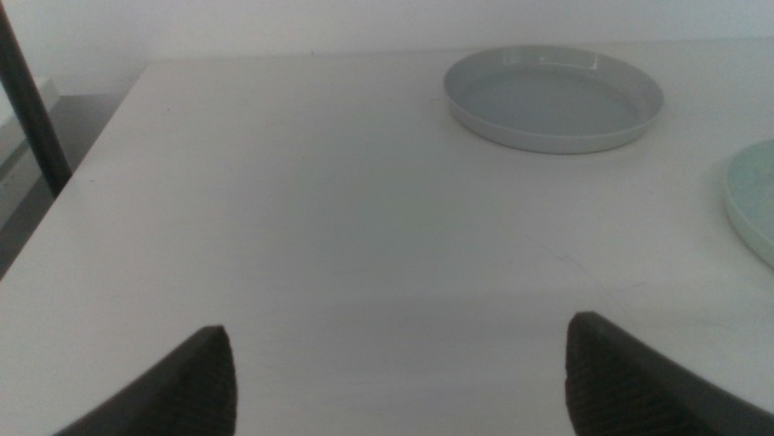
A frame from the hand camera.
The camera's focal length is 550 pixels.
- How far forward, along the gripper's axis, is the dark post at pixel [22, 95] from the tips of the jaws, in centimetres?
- 27.2 centimetres
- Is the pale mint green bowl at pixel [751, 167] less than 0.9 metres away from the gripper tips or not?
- Yes
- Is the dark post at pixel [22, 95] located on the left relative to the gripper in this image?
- Yes
